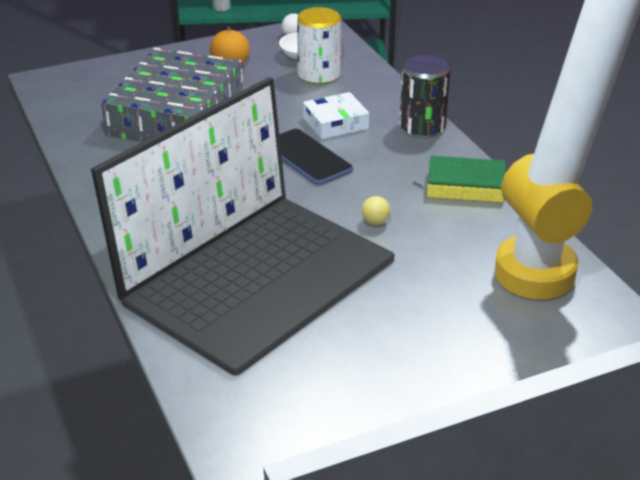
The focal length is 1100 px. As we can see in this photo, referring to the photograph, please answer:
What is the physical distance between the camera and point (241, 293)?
1.391 meters

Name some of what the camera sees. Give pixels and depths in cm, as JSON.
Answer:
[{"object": "phone", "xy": [312, 158], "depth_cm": 166.1}, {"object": "laptop", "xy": [224, 235], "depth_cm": 149.3}]

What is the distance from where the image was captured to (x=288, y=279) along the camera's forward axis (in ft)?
4.644

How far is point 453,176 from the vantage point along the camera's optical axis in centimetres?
158.3

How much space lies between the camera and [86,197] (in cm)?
159.0

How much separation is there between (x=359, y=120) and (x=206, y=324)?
1.726 feet

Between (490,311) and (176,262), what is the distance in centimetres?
41.0

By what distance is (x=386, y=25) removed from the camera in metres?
3.732

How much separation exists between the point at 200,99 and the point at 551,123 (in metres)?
0.616

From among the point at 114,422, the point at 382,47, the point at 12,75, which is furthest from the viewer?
the point at 382,47

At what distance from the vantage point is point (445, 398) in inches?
49.48

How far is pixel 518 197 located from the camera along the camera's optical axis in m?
1.354

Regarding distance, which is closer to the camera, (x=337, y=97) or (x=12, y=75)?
(x=337, y=97)

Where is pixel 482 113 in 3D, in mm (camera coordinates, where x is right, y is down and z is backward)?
(479, -373, -3244)

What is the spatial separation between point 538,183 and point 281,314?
13.87 inches

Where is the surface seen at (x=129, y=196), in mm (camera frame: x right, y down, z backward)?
(-232, -53, -1338)

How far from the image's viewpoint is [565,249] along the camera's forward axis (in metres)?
1.429

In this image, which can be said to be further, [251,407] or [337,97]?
[337,97]
